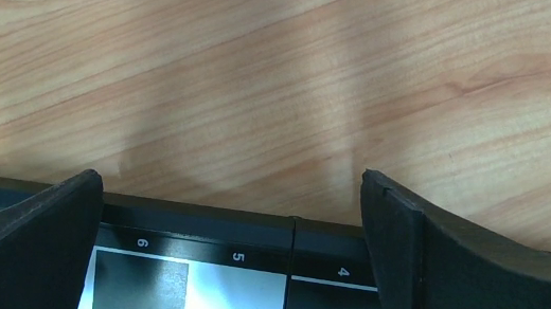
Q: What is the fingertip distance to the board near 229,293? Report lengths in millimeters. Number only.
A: 38
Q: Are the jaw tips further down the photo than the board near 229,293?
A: no
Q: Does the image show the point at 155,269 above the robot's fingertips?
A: no
